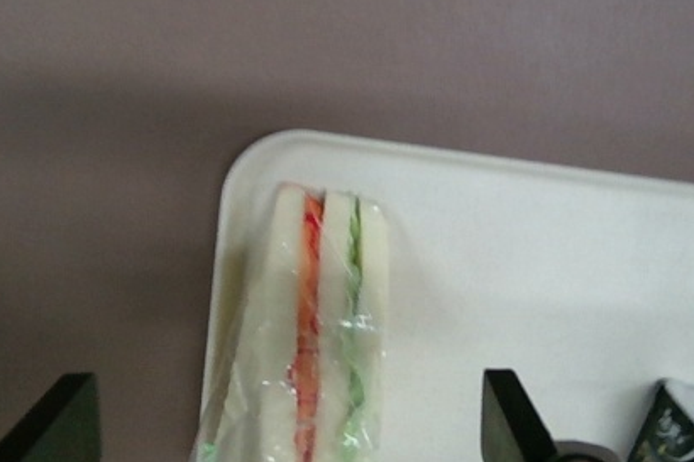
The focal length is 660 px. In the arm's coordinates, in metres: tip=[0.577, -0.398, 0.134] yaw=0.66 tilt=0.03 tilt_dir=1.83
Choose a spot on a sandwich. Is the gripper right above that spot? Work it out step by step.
Sandwich: at (312, 379)
Spot straight below the gripper: (343, 242)
Offset right in the image ≈ -0.012 m
Offset up in the image ≈ -0.045 m
Image right, in the arm's axes = (cos(yaw), sin(yaw)) = (cos(0.66), sin(0.66)) = (0.790, 0.613)
Image up, in the arm's axes = (-sin(yaw), cos(yaw)) = (-0.613, 0.790)
Move = offset right × image right + offset up × image up = -0.012 × (0.790, 0.613) + (-0.045) × (-0.613, 0.790) = (0.018, -0.043) m
Goal = tip + move = (0.577, -0.398) + (0.018, -0.043) = (0.595, -0.441) m
Length of the move = √(0.018² + (-0.043)²) = 0.047 m
Lined up (within 0.02 m)? 0.047 ≥ 0.02, so no
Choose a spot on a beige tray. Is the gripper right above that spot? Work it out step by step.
Beige tray: at (591, 261)
Spot straight below the gripper: (343, 242)
Offset right in the image ≈ 0.112 m
Offset up in the image ≈ -0.012 m
Image right, in the arm's axes = (cos(yaw), sin(yaw)) = (cos(0.66), sin(0.66)) = (0.790, 0.613)
Image up, in the arm's axes = (-sin(yaw), cos(yaw)) = (-0.613, 0.790)
Move = offset right × image right + offset up × image up = 0.112 × (0.790, 0.613) + (-0.012) × (-0.613, 0.790) = (0.096, 0.059) m
Goal = tip + move = (0.577, -0.398) + (0.096, 0.059) = (0.673, -0.339) m
Length of the move = √(0.096² + 0.059²) = 0.113 m
Lined up (within 0.02 m)? 0.113 ≥ 0.02, so no
